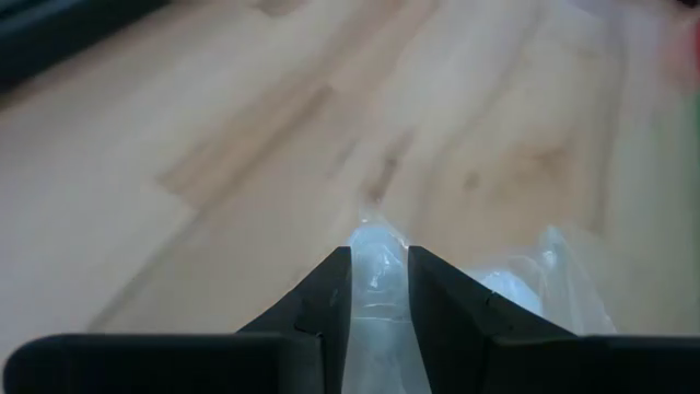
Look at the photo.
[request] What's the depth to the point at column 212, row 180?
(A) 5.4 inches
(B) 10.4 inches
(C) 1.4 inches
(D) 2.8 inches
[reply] (A) 5.4 inches
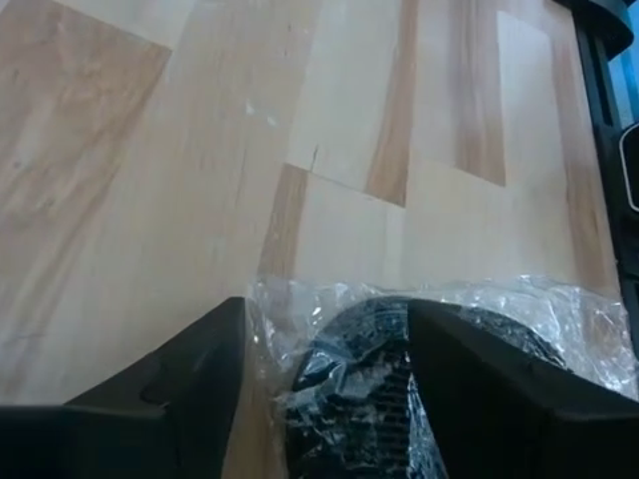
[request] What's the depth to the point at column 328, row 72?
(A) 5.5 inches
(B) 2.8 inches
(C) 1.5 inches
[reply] (A) 5.5 inches
